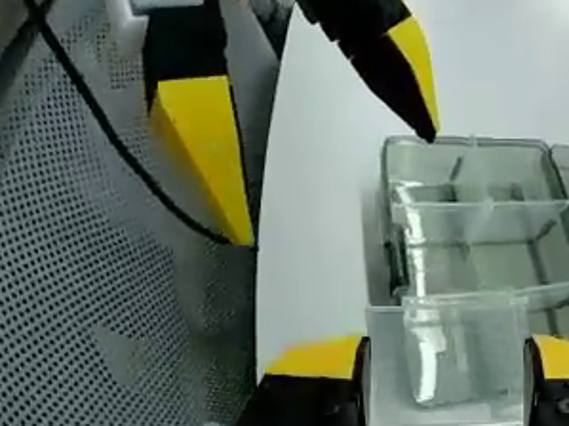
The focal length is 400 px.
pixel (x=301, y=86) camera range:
33.6 cm
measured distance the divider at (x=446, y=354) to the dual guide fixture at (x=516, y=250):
11.3 cm
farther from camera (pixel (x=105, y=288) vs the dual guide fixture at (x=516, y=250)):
the dual guide fixture at (x=516, y=250)
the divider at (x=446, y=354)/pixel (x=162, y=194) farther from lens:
pixel (x=162, y=194)
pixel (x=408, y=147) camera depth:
24.1 cm
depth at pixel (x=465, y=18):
37.8 cm
